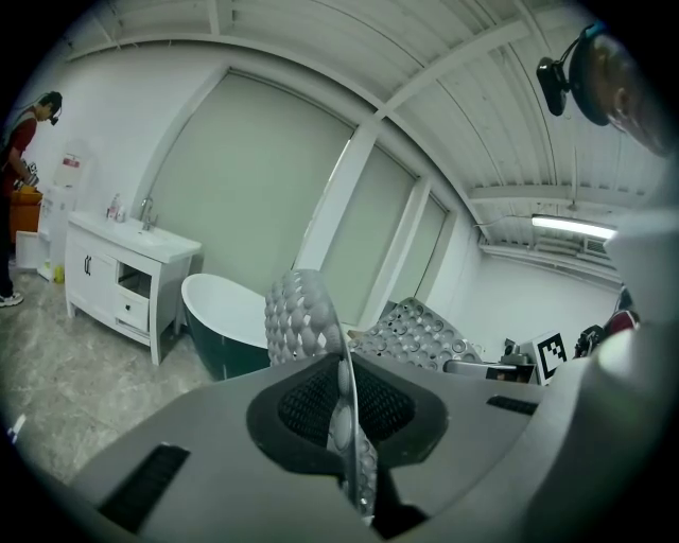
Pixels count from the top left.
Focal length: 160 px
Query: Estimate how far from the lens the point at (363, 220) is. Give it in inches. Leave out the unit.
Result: 66.9
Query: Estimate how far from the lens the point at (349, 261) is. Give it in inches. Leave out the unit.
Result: 68.6
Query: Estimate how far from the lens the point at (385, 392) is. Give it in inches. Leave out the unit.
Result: 2.8
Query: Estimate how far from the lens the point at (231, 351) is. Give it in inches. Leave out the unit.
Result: 25.2
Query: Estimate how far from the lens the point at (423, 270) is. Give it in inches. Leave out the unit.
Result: 88.6
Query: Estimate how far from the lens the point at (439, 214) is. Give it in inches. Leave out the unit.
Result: 85.9
